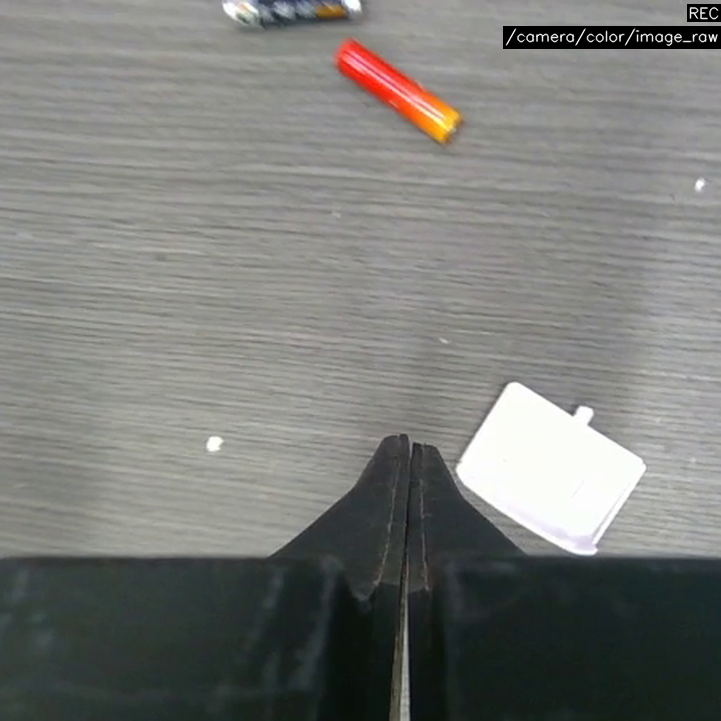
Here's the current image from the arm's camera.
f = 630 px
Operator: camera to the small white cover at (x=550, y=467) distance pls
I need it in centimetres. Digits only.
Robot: 19.2
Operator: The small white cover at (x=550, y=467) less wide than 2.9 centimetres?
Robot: no
